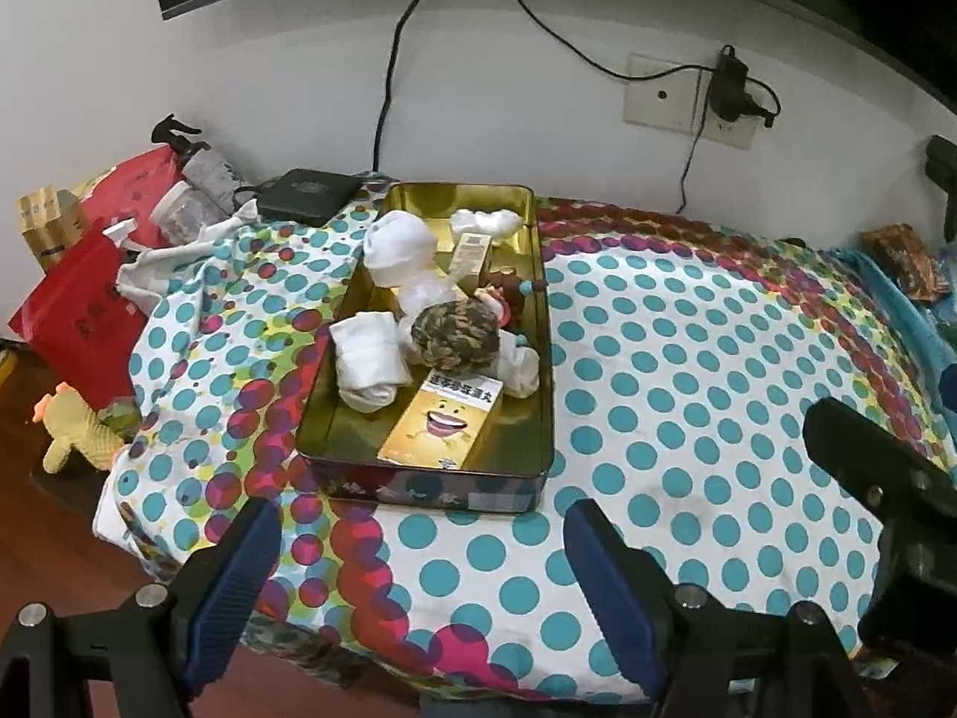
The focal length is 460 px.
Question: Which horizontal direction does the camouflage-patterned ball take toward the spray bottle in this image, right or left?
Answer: Left.

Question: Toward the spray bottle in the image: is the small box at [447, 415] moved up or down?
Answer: Up.

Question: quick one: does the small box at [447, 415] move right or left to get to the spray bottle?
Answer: Left.

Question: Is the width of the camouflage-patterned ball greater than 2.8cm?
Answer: Yes.

